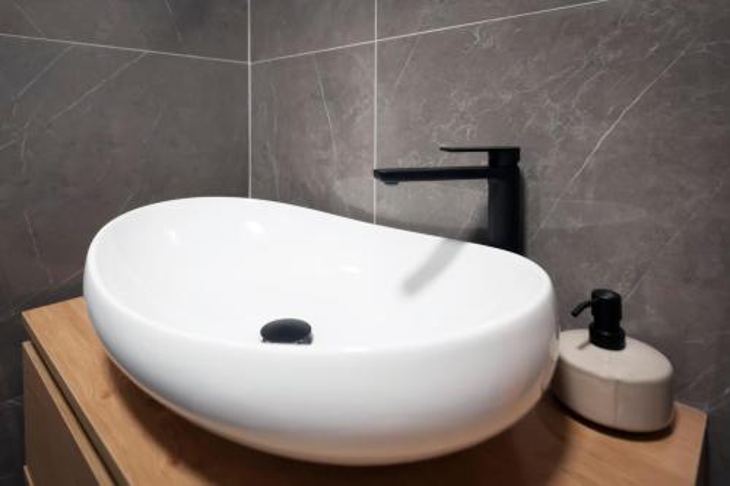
(1) Before I pick it up, is the soap dispenser wider than 6 inches? True or false?
Solution: False
(2) The soap dispenser @ <613, 372> from the black sink drain cover @ <288, 332>, distance? (in inches) Use a full sentence.
Solution: The black sink drain cover @ <288, 332> lies at a distance from the soap dispenser @ <613, 372> of about 15.1 inches.
(3) how long is the black sink drain cover
(in inches) Use a full sentence.
Solution: Judging from the image, the black sink drain cover is about 2.5 inches long.
(4) When you look at this picture and think about how far things are from the camera, which would you say is nearer, the black sink drain cover or the soap dispenser? Use a full sentence.
Solution: The nearer to the camera, of the black sink drain cover and the soap dispenser, is the soap dispenser.
